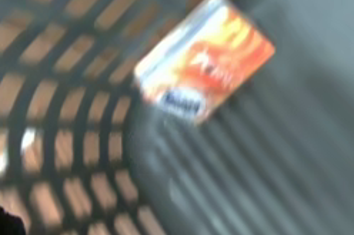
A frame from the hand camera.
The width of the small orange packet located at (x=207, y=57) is 3.0 inches.
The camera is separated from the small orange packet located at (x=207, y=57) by 10.9 inches.
